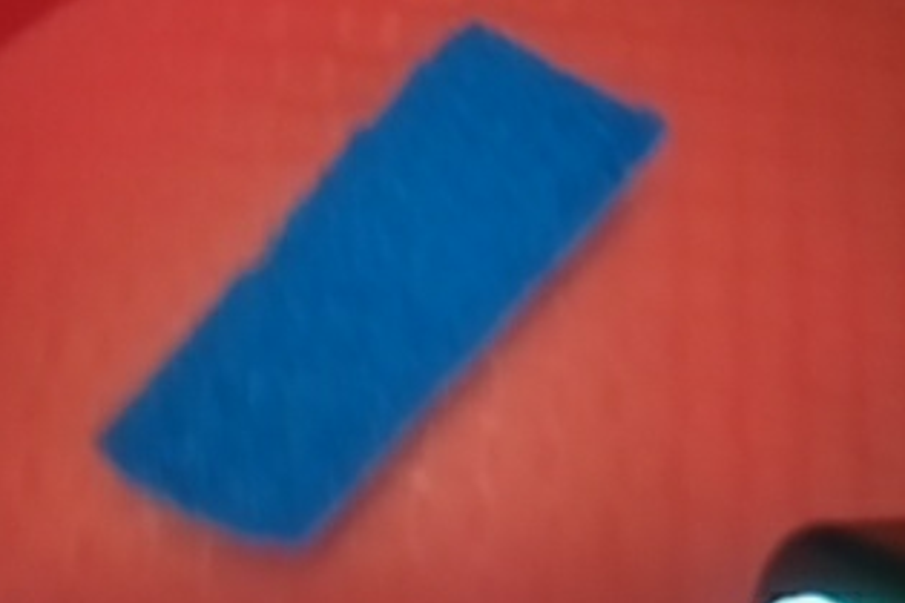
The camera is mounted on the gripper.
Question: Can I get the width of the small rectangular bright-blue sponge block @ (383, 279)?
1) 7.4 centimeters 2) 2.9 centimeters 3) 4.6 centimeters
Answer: 2

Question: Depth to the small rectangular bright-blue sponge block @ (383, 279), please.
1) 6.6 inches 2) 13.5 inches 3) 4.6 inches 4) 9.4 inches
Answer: 3

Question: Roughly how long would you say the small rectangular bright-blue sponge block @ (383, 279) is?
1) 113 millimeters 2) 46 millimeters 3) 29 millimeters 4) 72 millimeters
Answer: 4

